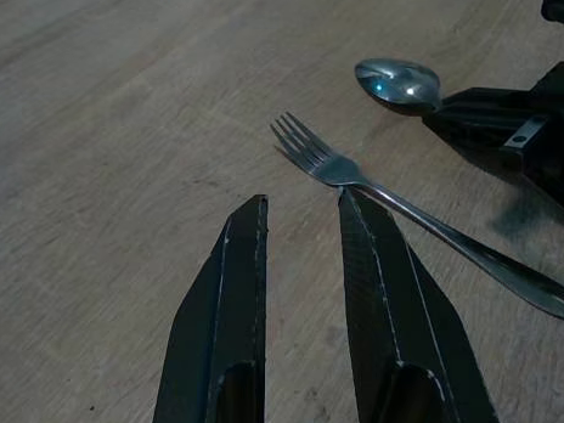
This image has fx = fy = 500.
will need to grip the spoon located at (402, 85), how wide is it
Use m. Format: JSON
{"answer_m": 0.053}
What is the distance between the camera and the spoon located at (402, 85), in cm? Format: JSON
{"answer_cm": 32.9}
